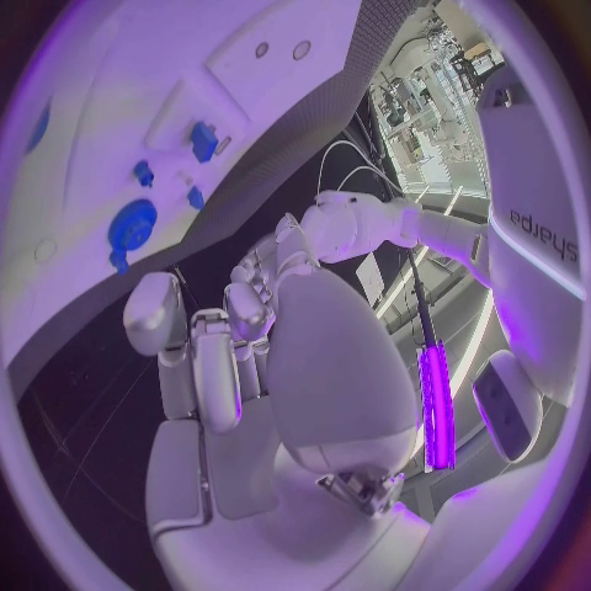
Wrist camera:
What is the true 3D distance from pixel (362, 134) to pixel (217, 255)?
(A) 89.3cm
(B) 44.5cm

(A)

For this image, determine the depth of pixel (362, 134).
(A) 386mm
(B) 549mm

(B)

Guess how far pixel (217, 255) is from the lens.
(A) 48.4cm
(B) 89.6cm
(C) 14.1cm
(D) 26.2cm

(B)

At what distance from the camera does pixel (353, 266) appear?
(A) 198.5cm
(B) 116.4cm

(B)

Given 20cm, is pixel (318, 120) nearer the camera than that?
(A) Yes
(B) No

(B)

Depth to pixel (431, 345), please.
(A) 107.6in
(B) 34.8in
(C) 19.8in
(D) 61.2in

(C)

